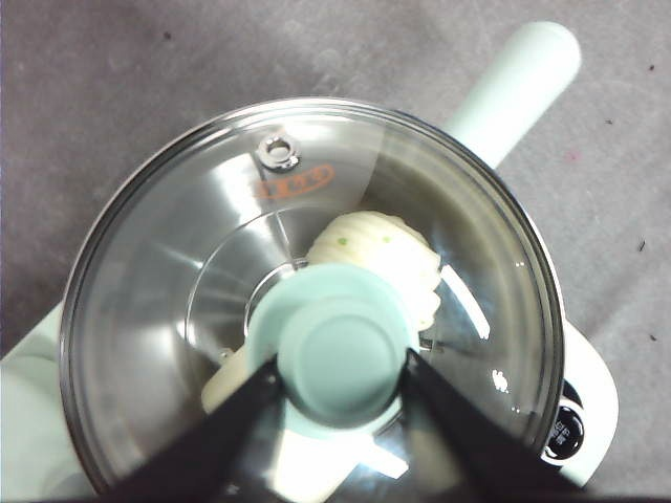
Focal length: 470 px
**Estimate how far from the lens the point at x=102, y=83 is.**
The camera is 11.3 inches from the point at x=102, y=83.

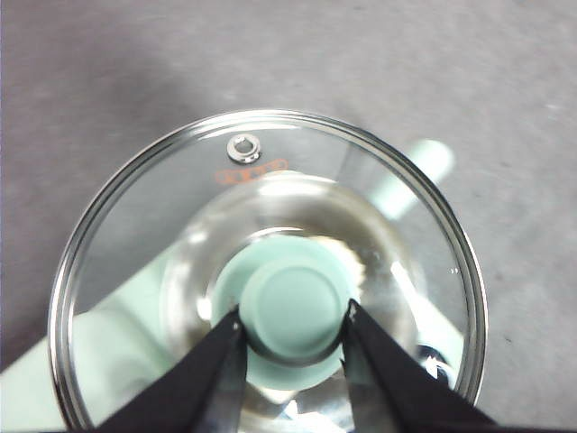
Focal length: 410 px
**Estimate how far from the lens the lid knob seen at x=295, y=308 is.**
The camera is 4.4 inches from the lid knob seen at x=295, y=308.

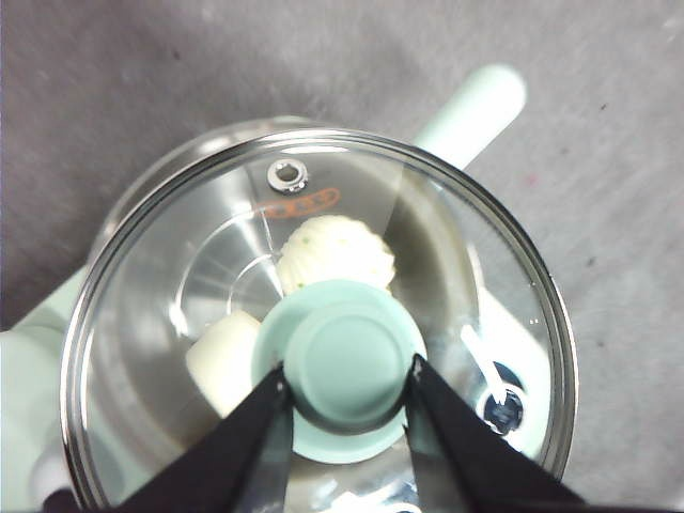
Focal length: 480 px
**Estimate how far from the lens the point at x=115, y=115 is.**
The camera is 12.8 inches from the point at x=115, y=115.

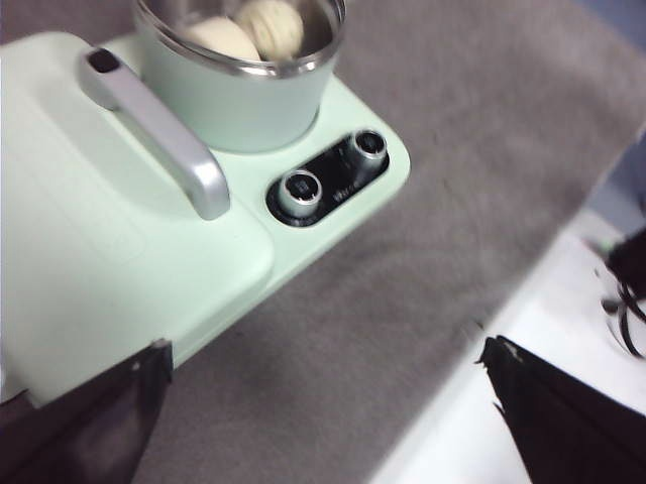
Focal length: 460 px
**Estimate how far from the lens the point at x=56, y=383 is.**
The camera is 9.4 inches from the point at x=56, y=383.

